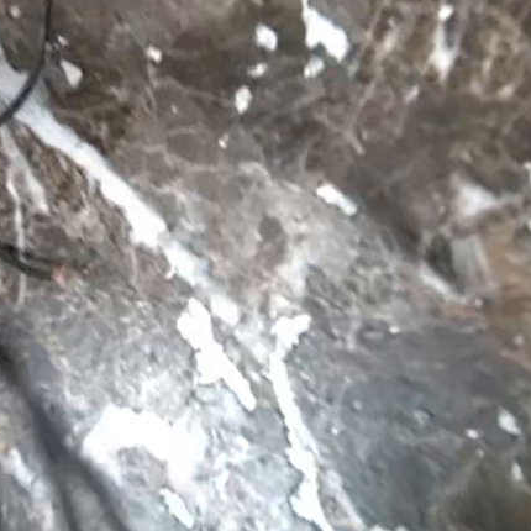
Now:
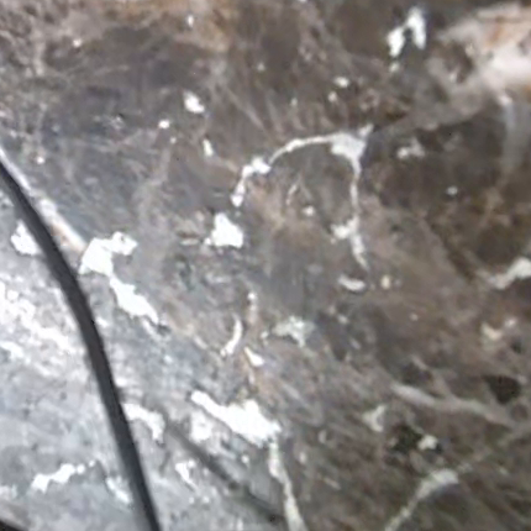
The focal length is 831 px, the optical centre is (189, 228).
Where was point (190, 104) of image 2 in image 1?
[505, 422]
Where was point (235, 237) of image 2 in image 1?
out of view
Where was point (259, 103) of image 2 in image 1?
out of view
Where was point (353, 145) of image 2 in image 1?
out of view
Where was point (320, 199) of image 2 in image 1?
out of view
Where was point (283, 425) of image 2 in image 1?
out of view
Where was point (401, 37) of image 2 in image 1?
out of view
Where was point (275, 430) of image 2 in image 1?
out of view
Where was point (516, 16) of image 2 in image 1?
out of view
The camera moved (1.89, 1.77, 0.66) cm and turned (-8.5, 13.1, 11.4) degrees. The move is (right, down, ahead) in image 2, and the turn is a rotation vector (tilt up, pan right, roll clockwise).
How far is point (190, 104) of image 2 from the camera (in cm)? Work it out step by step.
In image 1: (505, 422)
Lens distortion: small, but non-square pixels can throw off triangulation
Depth by eye ~ 11.9 cm
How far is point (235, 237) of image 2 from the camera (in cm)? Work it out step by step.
In image 1: out of view, so can't triangulate
Depth by eye ~ 11.9 cm
